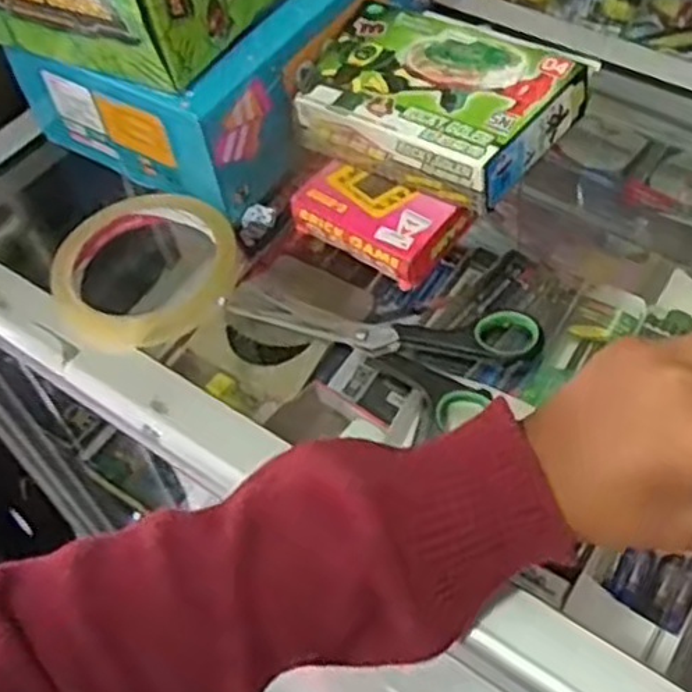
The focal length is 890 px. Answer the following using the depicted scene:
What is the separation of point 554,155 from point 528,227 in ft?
0.48

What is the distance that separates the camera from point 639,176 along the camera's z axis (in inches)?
53.45

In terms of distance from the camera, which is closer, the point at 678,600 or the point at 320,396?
the point at 678,600

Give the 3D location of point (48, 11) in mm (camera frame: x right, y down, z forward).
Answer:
(-150, -170, 449)

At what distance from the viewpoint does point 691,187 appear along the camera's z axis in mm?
1334

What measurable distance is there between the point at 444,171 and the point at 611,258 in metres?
1.14

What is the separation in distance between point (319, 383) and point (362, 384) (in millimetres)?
37

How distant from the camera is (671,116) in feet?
4.32

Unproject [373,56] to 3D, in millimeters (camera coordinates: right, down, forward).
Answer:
(15, -161, 478)

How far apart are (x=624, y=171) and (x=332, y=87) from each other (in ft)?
3.37

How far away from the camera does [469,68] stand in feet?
1.52

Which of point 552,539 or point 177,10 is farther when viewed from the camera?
point 177,10

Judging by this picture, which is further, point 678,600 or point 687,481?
point 678,600

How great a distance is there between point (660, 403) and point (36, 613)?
0.23 m

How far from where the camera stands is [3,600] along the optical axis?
13.63 inches

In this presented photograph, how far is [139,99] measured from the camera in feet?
1.53

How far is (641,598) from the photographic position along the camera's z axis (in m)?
0.56

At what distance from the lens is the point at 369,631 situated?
1.171ft

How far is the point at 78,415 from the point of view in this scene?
27.68 inches

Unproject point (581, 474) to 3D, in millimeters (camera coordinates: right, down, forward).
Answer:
(86, 46, 327)

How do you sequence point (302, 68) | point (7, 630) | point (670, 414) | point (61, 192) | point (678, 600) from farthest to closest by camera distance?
point (61, 192) > point (678, 600) > point (302, 68) > point (7, 630) > point (670, 414)

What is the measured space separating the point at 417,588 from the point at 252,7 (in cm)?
31.4

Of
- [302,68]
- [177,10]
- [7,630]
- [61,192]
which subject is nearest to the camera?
[7,630]
